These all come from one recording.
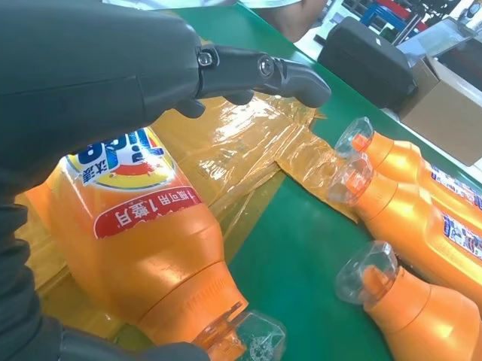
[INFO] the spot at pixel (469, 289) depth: 305 millimeters
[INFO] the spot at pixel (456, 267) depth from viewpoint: 305 millimeters
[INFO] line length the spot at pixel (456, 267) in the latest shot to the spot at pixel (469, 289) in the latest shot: 25 millimeters
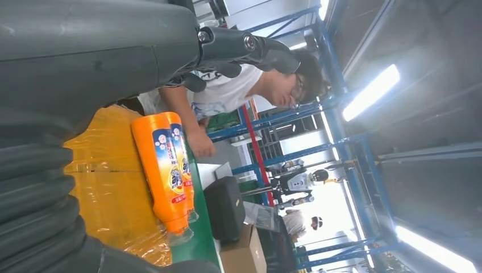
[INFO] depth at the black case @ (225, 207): 937 millimeters
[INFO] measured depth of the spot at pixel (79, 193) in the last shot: 368 millimeters
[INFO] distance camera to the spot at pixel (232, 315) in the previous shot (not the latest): 159 millimeters
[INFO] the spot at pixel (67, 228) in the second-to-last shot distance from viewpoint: 164 millimeters
